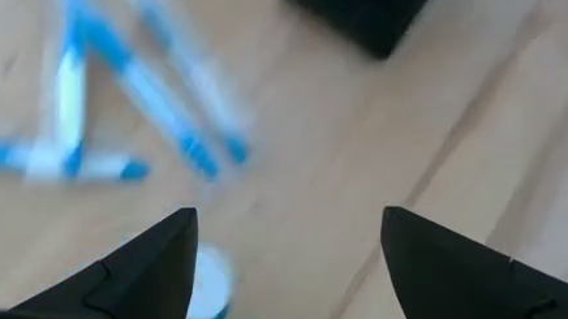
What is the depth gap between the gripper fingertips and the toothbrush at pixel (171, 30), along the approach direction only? 16.3 centimetres in the pointing direction.
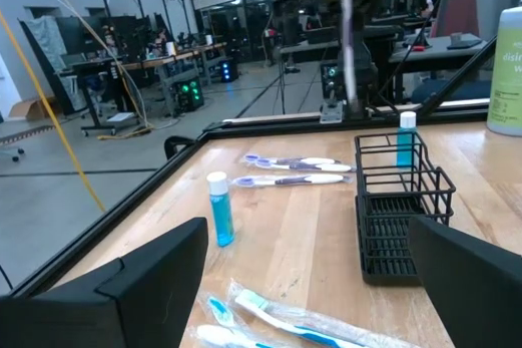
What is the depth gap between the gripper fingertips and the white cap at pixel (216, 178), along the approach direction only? 26.5 centimetres in the pointing direction.
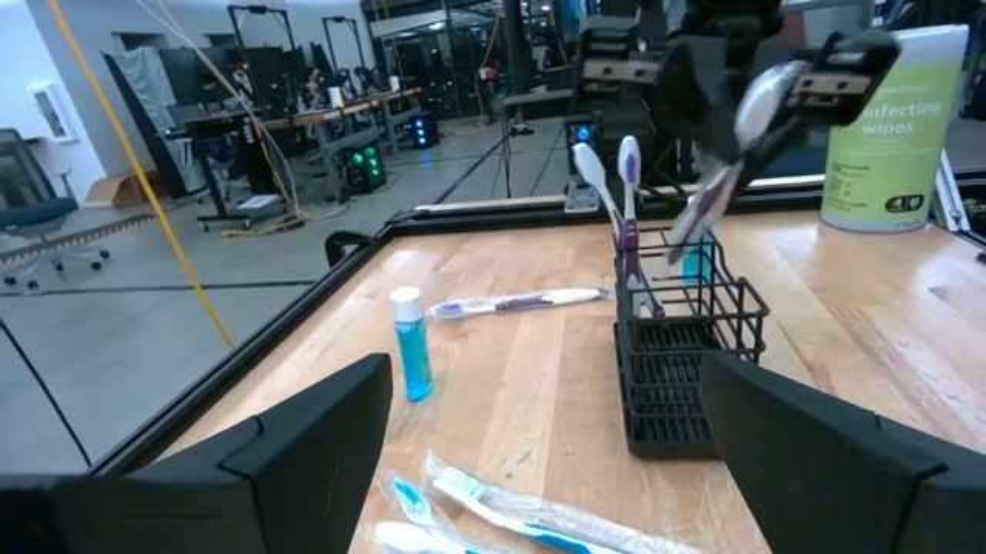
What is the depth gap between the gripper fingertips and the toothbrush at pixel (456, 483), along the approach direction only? 15.5 centimetres in the pointing direction.
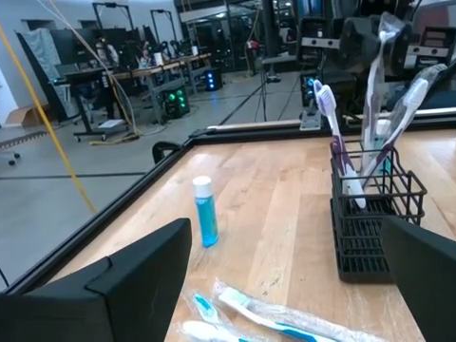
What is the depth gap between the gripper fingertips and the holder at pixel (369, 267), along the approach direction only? 17.5 centimetres in the pointing direction.
